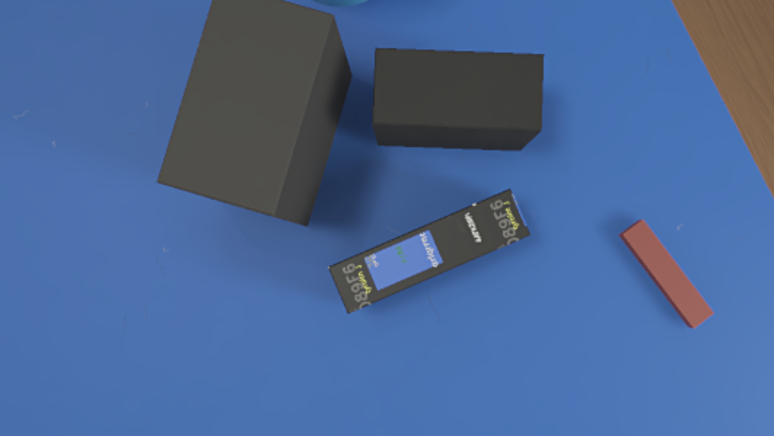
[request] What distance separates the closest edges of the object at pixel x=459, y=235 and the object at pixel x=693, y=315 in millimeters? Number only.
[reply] 60
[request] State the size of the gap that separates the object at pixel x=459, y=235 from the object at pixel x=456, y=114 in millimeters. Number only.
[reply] 27
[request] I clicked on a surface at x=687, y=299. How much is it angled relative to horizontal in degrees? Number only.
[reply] 0
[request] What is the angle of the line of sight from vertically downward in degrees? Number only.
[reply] 5
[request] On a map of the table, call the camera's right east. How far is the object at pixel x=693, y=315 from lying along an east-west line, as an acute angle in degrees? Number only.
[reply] 54
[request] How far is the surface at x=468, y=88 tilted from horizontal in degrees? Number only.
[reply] 0
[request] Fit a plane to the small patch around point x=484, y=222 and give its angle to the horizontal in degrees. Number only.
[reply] 0
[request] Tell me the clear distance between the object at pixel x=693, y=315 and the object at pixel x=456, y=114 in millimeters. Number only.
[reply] 76
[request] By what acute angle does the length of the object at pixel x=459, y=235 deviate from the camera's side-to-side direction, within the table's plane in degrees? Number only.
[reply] 23
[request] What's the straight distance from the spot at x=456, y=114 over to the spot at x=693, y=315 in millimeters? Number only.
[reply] 180
